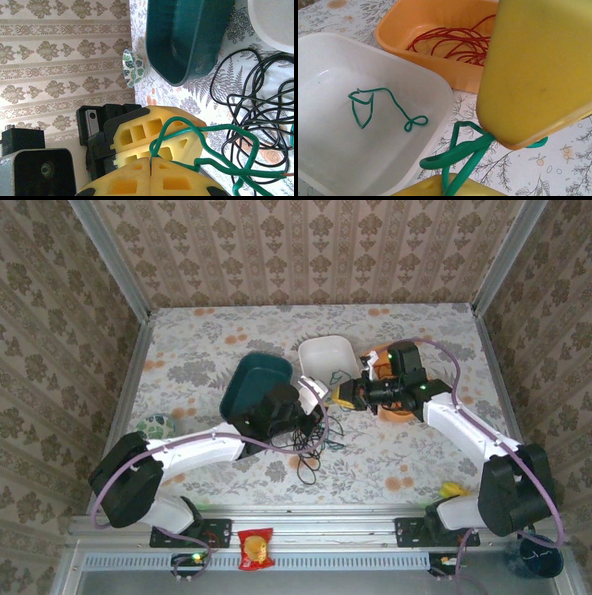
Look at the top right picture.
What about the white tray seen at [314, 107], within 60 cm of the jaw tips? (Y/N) Y
